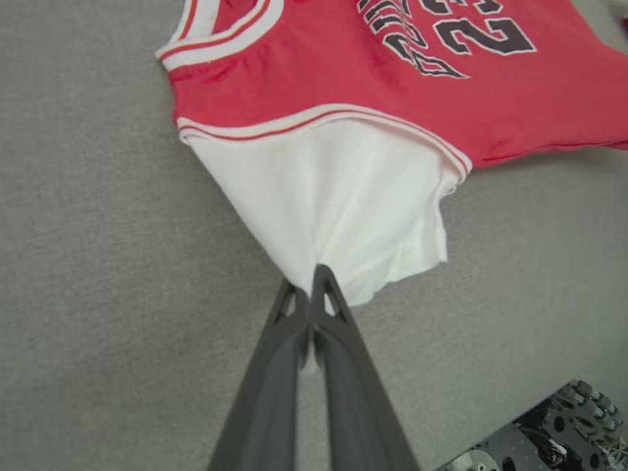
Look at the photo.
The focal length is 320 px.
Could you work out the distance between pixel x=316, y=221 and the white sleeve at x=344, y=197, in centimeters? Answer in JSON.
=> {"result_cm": 1.9}
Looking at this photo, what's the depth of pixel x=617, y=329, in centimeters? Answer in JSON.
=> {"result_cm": 29.2}
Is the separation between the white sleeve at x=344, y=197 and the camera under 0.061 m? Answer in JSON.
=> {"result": false}
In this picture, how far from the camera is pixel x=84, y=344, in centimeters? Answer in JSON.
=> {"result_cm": 16.0}
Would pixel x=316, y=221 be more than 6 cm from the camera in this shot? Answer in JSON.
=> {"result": true}
